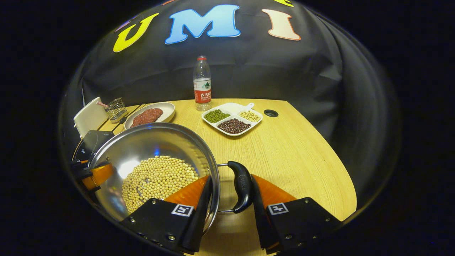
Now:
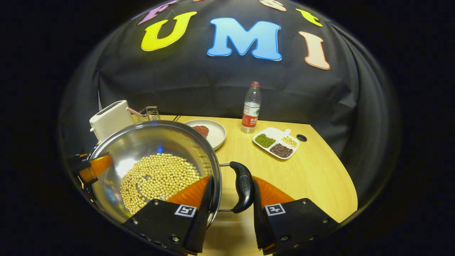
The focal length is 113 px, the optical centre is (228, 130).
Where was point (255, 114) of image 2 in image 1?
[204, 88]
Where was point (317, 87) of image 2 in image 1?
[289, 58]
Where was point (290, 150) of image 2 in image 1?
[247, 126]
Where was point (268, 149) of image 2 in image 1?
[216, 124]
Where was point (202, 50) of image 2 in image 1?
[161, 41]
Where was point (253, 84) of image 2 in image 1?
[200, 58]
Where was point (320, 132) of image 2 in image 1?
[300, 109]
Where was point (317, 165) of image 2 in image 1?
[289, 145]
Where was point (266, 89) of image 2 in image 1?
[224, 64]
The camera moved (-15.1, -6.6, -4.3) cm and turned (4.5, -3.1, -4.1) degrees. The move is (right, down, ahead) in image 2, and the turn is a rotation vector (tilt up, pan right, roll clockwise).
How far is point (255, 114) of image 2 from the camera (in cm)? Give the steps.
Match in image 1: (204, 88)
Lens distortion: too large to triangulate
Depth by eye: about 41.7 cm
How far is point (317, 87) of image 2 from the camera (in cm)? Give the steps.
Match in image 1: (289, 58)
Lens distortion: too large to triangulate
Depth by eye: about 42.1 cm
